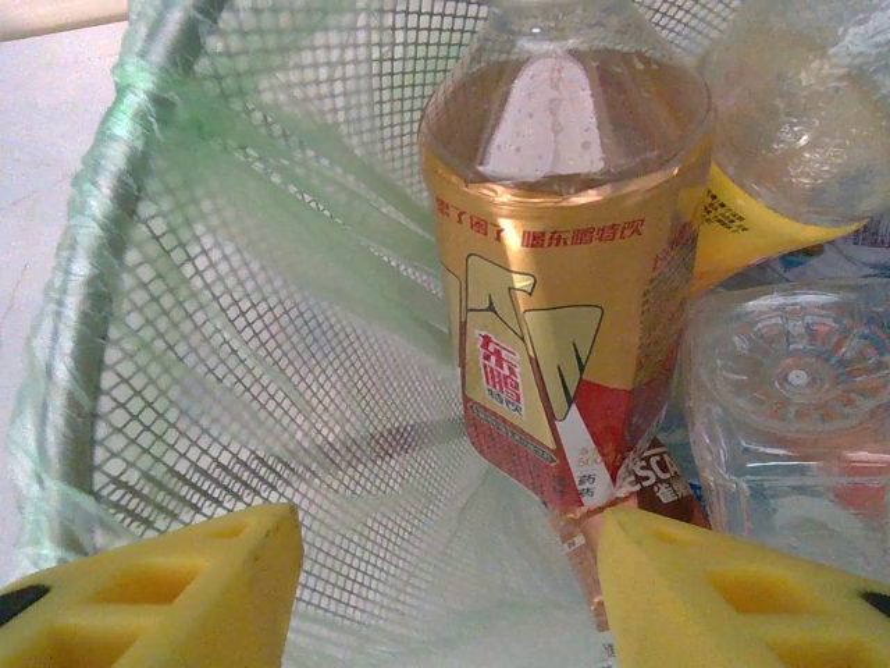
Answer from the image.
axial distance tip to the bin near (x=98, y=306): 1.0 inches
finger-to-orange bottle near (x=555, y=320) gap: 2.0 inches
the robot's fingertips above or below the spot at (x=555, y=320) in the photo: Below
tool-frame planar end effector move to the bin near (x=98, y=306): Left by 2.6 inches, then up by 1.2 inches
